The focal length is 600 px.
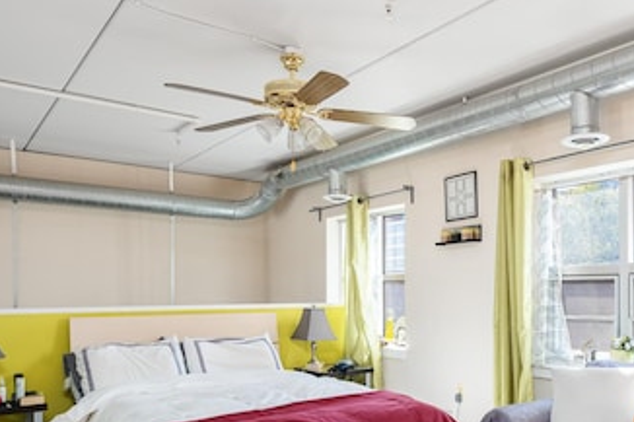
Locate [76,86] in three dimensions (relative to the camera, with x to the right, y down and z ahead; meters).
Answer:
(-1.51, -0.79, 4.35)

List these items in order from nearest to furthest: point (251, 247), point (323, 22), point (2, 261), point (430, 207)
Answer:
point (323, 22), point (430, 207), point (2, 261), point (251, 247)

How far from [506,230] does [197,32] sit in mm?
2240

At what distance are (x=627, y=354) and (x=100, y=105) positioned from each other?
396 cm

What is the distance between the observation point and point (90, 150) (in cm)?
622

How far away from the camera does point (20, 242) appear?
620 centimetres

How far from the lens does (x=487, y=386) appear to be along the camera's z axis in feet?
13.7

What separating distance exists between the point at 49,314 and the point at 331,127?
259 cm

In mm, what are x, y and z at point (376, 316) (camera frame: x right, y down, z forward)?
(584, 1008, 5663)

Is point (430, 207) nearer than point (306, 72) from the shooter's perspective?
No

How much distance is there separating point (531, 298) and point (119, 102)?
10.4 feet

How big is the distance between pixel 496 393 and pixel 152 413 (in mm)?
2161

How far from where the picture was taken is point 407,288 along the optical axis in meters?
5.09

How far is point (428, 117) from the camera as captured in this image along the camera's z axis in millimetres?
4290

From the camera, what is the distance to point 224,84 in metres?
4.10

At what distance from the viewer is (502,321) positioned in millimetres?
3889

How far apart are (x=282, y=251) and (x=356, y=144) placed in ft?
7.42

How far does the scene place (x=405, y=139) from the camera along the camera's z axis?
4.55 m

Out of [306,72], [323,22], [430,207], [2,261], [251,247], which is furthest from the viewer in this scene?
[251,247]

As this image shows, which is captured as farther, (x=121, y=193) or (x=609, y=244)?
(x=121, y=193)

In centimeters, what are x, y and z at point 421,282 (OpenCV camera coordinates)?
(89, 61, 493)

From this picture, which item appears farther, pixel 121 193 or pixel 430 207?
pixel 121 193

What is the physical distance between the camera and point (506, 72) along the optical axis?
3730 mm
